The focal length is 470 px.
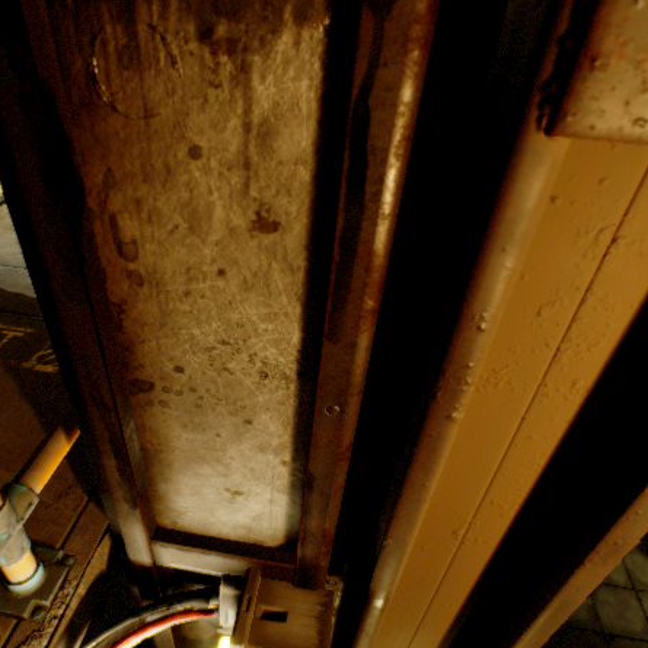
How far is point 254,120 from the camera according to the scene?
663 mm

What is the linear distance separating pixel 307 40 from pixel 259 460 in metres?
0.87

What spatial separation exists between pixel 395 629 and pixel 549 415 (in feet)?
3.89

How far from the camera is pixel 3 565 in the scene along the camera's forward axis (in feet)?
3.77

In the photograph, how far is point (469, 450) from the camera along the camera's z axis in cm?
114

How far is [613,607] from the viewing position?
24.3 feet

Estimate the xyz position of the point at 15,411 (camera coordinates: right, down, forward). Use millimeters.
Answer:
(-1228, 346, 1783)

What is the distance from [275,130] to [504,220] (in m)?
0.34

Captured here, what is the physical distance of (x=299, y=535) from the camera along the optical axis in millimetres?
1174

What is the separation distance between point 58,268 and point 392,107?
0.60 m

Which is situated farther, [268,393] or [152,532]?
[152,532]

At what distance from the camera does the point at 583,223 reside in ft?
2.62

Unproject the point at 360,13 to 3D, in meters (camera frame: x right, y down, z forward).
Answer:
(0.04, -0.35, 0.53)

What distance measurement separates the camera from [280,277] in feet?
2.66

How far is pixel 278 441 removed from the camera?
3.49ft

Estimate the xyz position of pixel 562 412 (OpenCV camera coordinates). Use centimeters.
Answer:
(52, 19, 104)

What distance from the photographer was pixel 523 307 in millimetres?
903

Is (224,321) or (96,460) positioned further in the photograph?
(96,460)

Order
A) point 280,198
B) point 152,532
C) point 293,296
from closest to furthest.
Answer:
1. point 280,198
2. point 293,296
3. point 152,532

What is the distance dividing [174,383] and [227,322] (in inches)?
8.8

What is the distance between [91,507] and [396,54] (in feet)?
5.17

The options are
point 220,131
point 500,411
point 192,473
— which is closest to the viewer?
point 220,131

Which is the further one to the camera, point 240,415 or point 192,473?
point 192,473
